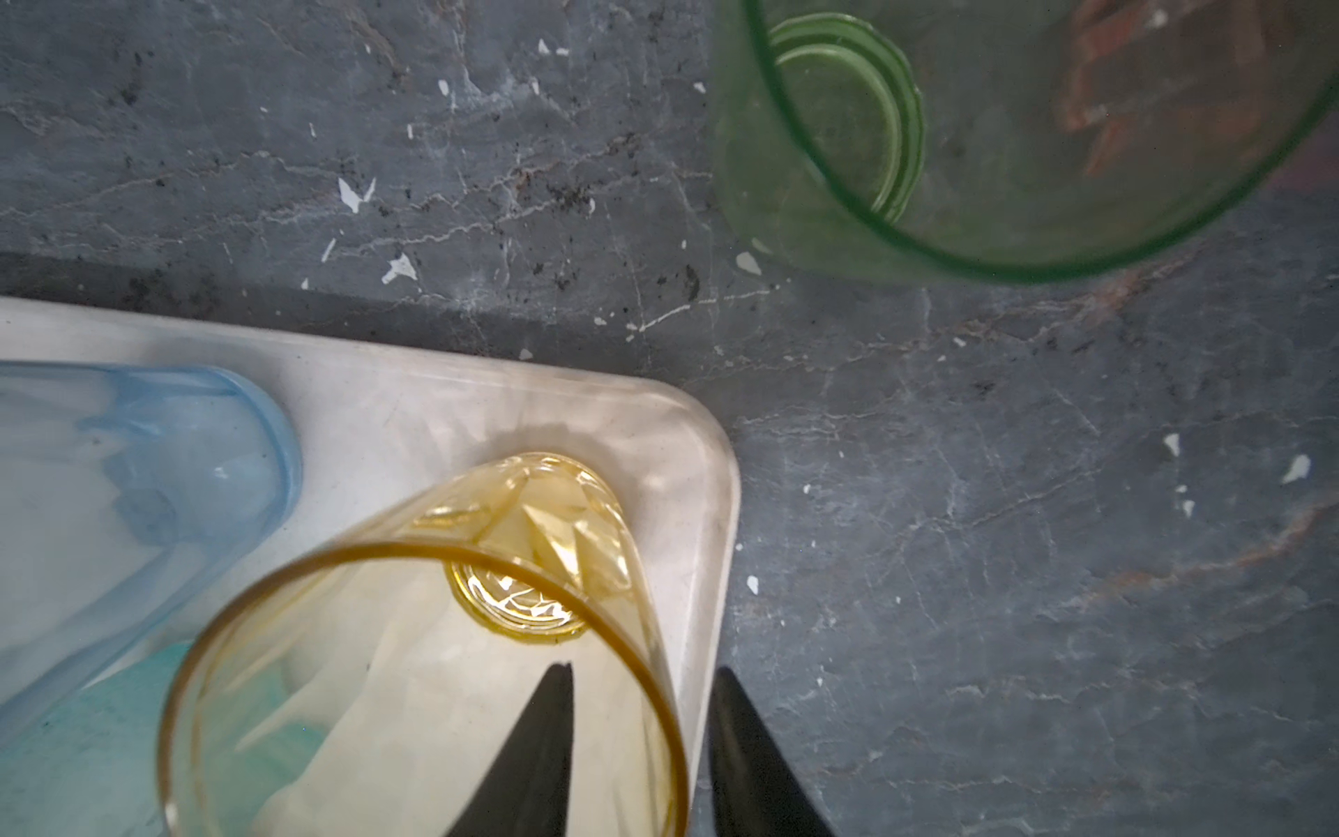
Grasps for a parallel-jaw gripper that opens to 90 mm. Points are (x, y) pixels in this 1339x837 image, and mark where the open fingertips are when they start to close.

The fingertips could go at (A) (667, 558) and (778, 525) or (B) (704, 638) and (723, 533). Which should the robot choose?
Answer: A

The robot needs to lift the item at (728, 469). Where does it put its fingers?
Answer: [[679, 531], [769, 519]]

